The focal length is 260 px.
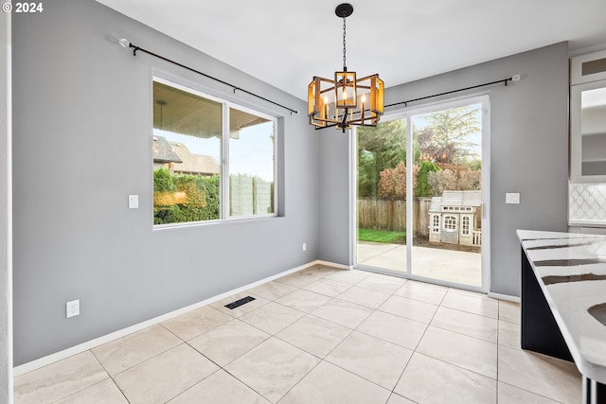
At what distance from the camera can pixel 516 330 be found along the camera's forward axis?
7.57ft

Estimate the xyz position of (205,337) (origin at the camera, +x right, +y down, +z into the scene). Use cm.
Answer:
(-84, 118, 226)

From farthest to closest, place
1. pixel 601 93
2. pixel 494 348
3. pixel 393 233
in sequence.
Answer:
pixel 393 233 > pixel 601 93 > pixel 494 348

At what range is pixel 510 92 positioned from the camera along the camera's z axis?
9.64ft

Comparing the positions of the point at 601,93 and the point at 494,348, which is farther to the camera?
the point at 601,93

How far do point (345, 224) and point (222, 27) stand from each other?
10.2ft

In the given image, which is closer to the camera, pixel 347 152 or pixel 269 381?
pixel 269 381

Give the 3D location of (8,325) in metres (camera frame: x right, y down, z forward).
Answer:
(-1.36, 0.57, 1.20)

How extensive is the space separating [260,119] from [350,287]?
2.68 m

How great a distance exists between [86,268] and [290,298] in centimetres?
196

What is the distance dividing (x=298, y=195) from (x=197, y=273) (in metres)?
1.97

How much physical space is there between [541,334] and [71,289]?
3619 millimetres

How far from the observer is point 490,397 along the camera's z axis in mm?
1559

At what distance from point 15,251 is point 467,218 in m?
4.36

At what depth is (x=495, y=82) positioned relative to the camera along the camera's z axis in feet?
9.79

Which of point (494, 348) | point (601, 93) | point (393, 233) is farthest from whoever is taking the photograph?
point (393, 233)

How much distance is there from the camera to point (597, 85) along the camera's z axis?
8.62ft

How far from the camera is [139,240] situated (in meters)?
2.38

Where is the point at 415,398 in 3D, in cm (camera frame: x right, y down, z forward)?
(68, 119, 157)

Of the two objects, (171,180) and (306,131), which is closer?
(171,180)

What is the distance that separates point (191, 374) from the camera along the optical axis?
1798 millimetres

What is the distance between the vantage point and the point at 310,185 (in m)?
4.43

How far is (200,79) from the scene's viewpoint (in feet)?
9.34
